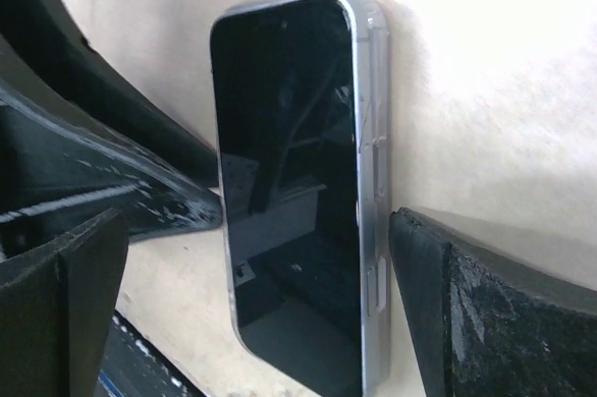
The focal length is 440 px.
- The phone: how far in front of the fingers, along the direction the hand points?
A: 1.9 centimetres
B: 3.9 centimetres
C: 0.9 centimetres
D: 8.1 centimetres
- B: 3.9 centimetres
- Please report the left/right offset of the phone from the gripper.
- Right by 1.3 centimetres.
